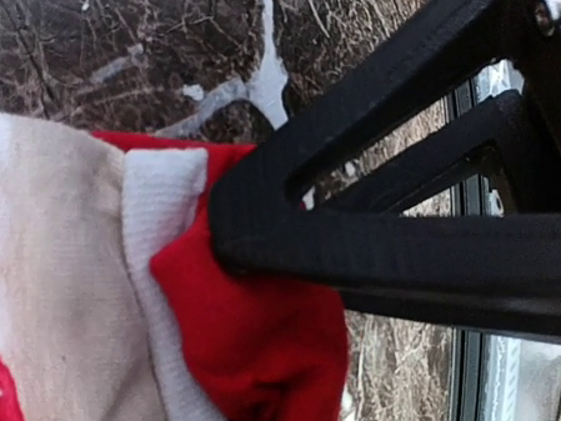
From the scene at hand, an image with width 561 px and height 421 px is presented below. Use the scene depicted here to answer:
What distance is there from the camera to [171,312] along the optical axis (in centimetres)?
7.5

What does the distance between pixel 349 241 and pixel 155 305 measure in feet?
0.122

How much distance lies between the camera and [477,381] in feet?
0.700

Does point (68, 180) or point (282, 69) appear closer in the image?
point (68, 180)

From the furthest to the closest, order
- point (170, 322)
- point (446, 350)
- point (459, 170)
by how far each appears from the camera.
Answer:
1. point (446, 350)
2. point (459, 170)
3. point (170, 322)

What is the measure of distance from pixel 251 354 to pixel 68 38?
0.223ft

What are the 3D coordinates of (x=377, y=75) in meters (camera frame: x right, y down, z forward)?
(0.016, -0.022, 0.066)

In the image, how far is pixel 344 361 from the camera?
7.9 cm

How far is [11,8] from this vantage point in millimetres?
62

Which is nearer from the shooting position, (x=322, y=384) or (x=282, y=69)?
(x=322, y=384)

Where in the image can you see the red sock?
(38, 315)

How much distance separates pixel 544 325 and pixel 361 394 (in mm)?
80

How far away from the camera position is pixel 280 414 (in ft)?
0.245

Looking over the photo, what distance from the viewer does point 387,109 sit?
0.067m

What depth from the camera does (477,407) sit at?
0.217 m

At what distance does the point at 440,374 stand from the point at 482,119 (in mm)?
127

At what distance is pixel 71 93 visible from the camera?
7.1cm

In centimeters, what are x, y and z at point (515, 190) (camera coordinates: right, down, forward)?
(5.4, -0.4, 8.8)
